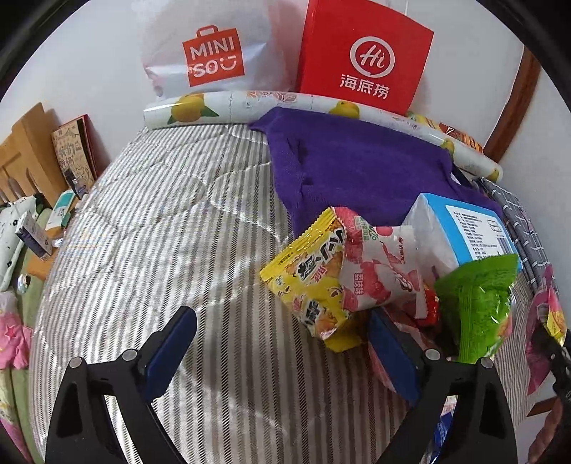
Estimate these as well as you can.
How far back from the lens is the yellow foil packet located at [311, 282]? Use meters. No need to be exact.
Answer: 0.12
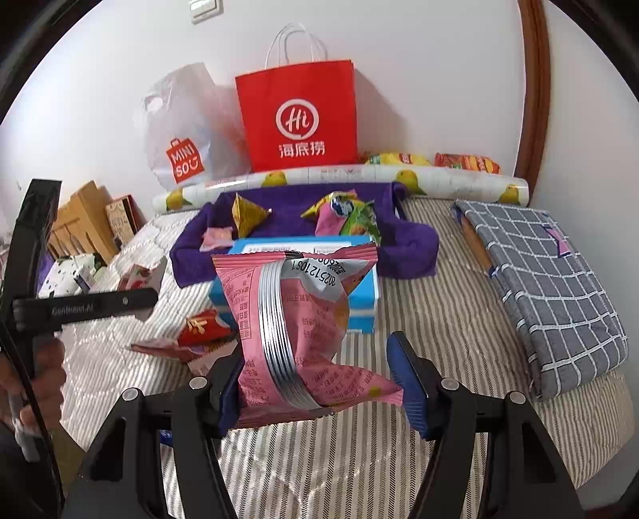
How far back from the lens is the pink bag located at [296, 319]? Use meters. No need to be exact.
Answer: 0.09
